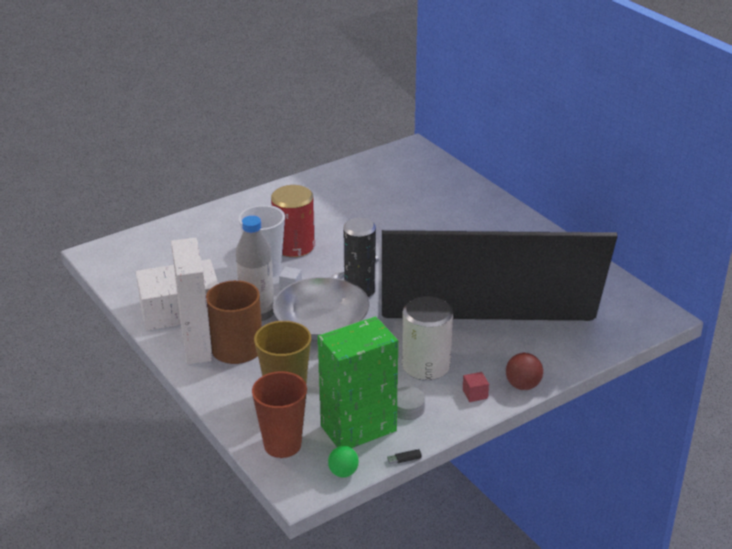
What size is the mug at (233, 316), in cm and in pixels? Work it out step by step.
Physical size ~ 13.0 cm
Edges: (231, 280), (237, 363)
Size in pixels = sqrt((237 - 231)**2 + (363 - 280)**2) = 83 px
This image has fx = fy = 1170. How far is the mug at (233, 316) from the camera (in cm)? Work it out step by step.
Distance = focal length * physical size / size in pixels = 1170 * 13.0 / 83 = 183.3 cm
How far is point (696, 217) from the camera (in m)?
1.839
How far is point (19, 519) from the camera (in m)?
2.639
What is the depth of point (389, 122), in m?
4.212
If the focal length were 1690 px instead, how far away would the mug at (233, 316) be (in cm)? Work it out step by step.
Distance = focal length * physical size / size in pixels = 1690 * 13.0 / 83 = 264.7 cm
